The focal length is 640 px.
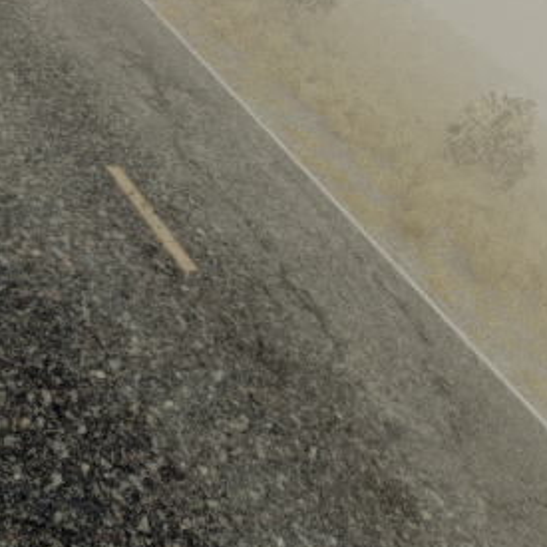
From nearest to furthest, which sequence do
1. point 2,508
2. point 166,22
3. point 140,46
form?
point 2,508
point 140,46
point 166,22

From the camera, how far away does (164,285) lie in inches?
249

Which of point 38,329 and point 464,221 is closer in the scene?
point 38,329

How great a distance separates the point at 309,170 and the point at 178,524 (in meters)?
7.28

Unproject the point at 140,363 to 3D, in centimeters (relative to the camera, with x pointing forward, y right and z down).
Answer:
(544, -107, 76)

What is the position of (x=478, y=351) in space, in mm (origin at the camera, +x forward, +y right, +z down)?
(8370, 2821, 1064)

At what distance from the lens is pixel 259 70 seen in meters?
13.3

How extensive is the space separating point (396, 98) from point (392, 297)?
825cm

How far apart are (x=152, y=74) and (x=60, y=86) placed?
2016 millimetres

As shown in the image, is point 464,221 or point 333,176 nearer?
point 333,176

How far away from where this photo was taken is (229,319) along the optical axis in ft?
20.9

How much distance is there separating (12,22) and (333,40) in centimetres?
1119

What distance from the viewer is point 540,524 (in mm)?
6032

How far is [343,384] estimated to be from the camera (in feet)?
20.8

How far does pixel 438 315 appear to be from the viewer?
8.61 metres

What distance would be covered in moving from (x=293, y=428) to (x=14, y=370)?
89.0 inches

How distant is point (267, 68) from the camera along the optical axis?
13.6m

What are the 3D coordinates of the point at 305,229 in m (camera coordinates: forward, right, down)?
(8.62, 0.47, -0.58)

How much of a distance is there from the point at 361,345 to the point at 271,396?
1660 mm

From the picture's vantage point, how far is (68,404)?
4854 millimetres

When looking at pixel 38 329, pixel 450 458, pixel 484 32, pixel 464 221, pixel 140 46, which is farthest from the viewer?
pixel 484 32

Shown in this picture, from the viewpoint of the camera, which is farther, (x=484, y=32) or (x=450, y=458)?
(x=484, y=32)
